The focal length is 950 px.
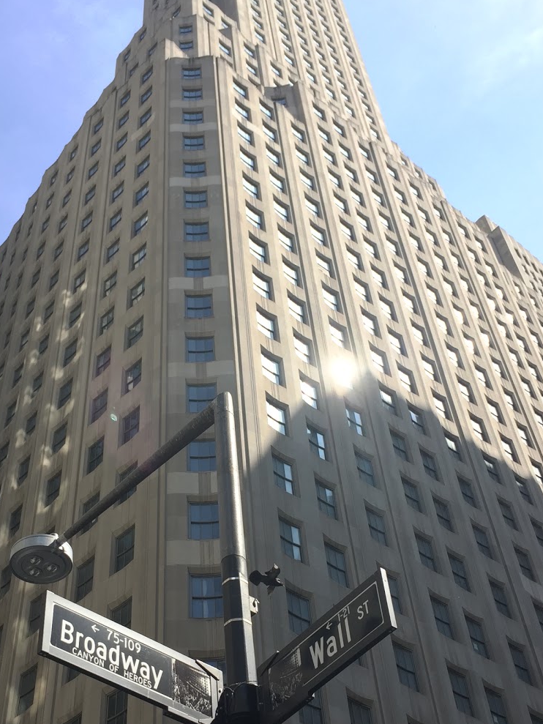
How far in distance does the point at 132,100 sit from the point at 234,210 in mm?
18690

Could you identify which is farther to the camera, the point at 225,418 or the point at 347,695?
the point at 347,695

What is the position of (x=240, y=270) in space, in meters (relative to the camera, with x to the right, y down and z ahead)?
(-1.59, -4.62, 48.50)

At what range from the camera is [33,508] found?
44.8 m

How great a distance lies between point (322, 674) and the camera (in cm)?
936

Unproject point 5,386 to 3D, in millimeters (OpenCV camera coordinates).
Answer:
(-16583, 1493, 58654)

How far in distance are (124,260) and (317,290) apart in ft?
35.4

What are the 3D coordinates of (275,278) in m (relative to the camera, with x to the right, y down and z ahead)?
(0.19, -4.39, 50.62)

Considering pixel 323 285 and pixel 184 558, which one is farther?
pixel 323 285

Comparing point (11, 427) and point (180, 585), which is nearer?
point (180, 585)

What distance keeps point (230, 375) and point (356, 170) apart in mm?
33673

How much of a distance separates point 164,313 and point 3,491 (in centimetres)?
1339

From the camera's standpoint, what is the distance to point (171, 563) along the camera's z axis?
34300mm

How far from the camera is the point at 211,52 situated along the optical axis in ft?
229

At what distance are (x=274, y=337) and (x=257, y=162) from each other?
16460 millimetres

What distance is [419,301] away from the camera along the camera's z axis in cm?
6438

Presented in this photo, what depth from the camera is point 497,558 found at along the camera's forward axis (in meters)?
50.9

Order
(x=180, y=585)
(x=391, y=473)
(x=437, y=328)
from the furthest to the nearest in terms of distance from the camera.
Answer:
1. (x=437, y=328)
2. (x=391, y=473)
3. (x=180, y=585)

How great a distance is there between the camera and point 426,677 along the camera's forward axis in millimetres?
39089

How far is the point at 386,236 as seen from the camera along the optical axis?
67697 mm

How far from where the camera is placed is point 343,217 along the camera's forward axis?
210 feet

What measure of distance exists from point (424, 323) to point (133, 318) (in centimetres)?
2249

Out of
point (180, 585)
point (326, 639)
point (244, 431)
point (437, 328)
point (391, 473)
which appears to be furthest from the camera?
point (437, 328)
